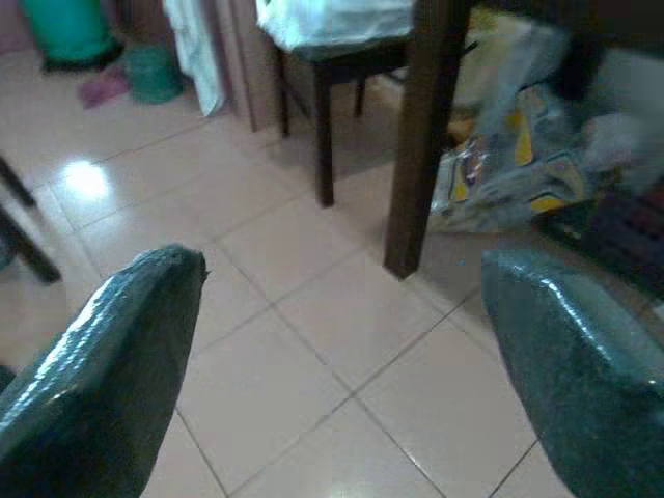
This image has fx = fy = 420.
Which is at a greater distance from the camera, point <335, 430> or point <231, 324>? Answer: point <231, 324>
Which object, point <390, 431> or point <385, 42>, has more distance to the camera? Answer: point <385, 42>
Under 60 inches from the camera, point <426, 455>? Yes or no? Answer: yes
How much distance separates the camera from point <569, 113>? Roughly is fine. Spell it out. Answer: thirty-seven inches
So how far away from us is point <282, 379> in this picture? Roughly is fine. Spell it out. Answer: thirty-three inches
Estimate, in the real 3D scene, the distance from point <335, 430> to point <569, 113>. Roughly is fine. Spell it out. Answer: thirty-three inches
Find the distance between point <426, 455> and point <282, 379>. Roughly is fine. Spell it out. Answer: twelve inches
